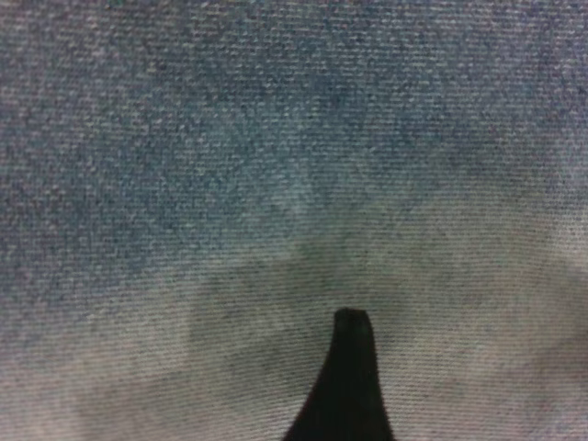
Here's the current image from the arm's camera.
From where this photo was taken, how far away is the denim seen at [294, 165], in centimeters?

12.4 cm

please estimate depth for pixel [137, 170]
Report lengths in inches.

4.8 in

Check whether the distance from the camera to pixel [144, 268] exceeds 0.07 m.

yes

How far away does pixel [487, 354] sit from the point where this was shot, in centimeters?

14.0 cm

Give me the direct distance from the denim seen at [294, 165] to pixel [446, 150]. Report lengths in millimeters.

35 mm

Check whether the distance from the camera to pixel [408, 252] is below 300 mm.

yes

